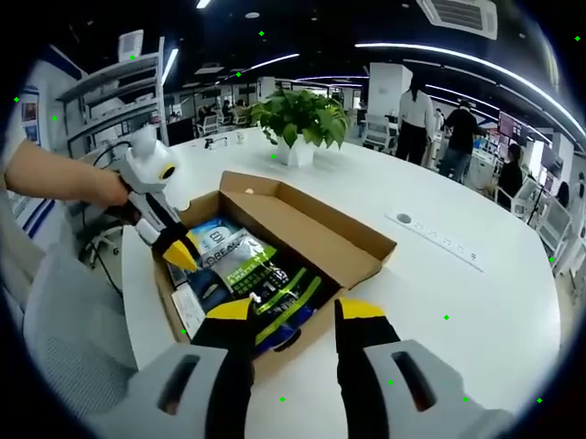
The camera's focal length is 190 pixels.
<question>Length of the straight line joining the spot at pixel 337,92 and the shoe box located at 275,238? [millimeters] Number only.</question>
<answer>6570</answer>
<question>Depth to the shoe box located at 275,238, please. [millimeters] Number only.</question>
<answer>243</answer>
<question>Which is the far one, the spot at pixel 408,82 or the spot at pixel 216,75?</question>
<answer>spot at pixel 216,75</answer>
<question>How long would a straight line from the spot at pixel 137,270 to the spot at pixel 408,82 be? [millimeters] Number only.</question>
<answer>6329</answer>
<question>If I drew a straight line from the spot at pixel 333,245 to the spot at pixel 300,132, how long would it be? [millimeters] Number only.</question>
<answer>451</answer>
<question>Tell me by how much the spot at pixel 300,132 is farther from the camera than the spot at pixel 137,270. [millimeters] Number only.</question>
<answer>322</answer>
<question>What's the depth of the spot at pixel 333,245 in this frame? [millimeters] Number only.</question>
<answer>287</answer>
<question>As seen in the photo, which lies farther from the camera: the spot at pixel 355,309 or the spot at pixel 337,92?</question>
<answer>spot at pixel 337,92</answer>
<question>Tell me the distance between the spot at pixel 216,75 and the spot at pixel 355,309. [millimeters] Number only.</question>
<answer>7190</answer>
